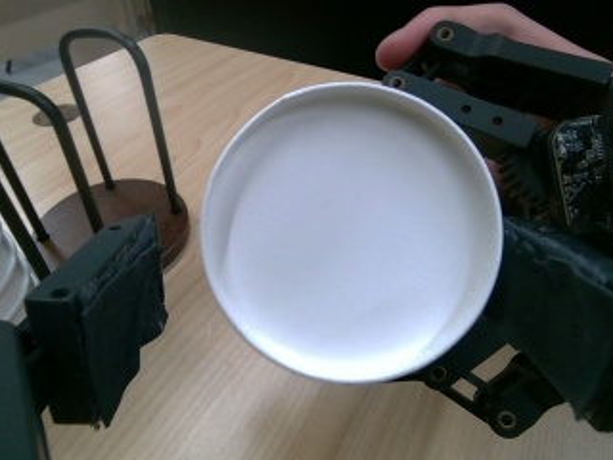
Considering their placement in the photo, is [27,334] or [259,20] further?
[259,20]

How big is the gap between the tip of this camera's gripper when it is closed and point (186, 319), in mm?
158

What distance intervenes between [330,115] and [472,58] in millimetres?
65

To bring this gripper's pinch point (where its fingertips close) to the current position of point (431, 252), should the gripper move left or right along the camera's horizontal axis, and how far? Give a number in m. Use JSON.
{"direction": "right", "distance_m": 0.026}

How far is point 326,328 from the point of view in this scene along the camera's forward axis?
0.329ft

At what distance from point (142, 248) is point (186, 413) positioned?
0.482 ft

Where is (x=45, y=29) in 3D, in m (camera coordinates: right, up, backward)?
(-0.935, 0.717, -1.412)

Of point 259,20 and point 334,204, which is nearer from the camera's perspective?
point 334,204

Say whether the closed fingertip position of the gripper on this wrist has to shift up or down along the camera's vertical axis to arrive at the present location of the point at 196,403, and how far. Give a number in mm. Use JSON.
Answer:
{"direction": "down", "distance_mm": 82}

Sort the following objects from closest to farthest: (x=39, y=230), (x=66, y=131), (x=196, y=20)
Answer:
(x=66, y=131)
(x=39, y=230)
(x=196, y=20)

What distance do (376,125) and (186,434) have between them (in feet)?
0.571

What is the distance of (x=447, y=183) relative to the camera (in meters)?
0.099

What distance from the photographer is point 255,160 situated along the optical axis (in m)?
0.099

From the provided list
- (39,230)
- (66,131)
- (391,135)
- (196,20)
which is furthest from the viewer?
(196,20)

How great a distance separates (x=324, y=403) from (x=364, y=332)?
5.05 inches

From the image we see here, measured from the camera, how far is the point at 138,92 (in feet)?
1.507

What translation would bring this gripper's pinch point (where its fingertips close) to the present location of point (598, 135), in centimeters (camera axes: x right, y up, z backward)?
(7.6, 3.2, -0.5)

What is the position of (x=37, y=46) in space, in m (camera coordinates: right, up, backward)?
(-0.964, 0.657, -1.413)

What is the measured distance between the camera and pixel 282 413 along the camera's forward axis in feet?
0.676

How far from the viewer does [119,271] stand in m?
0.078

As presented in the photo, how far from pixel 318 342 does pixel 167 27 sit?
163.4cm

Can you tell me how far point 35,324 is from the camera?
2.51 inches

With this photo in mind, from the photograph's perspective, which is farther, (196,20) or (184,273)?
(196,20)

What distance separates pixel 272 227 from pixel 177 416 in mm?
148

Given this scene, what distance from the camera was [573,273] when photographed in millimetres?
72

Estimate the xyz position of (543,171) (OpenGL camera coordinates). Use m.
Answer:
(0.070, 0.017, -0.127)

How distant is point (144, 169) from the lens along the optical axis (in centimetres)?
35.1
